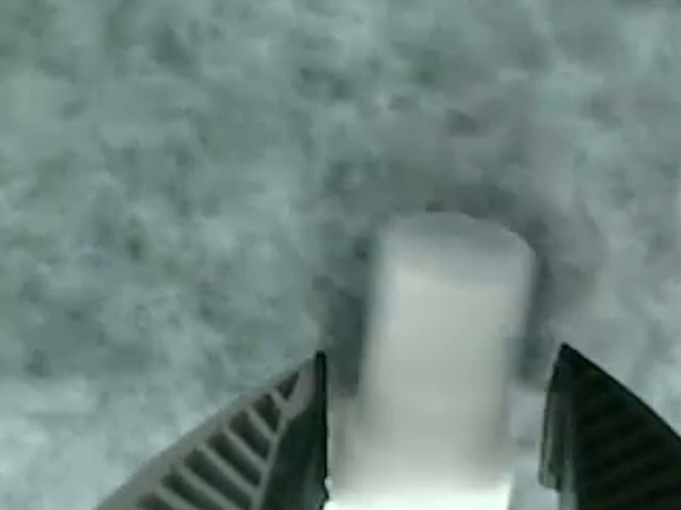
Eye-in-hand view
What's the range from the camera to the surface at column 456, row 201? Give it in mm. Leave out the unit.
131
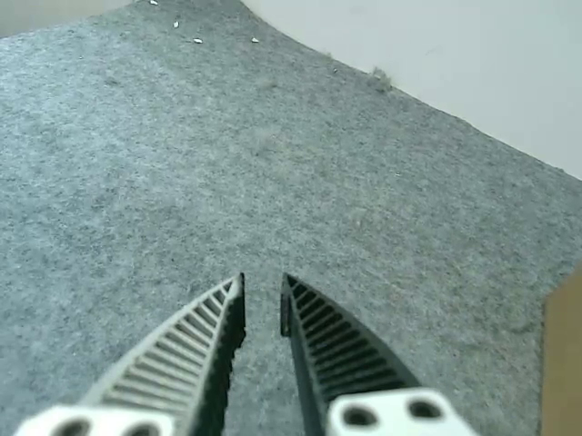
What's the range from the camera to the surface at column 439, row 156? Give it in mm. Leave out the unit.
399
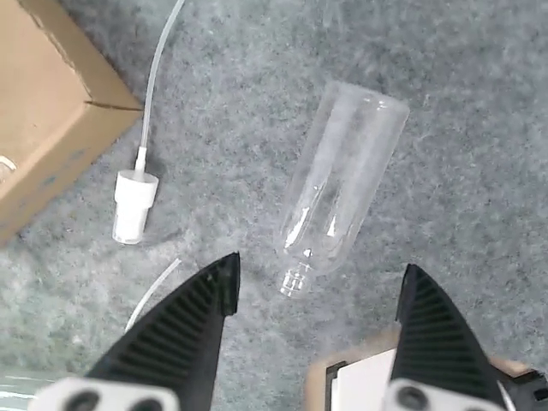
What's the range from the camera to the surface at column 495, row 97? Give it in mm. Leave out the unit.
209
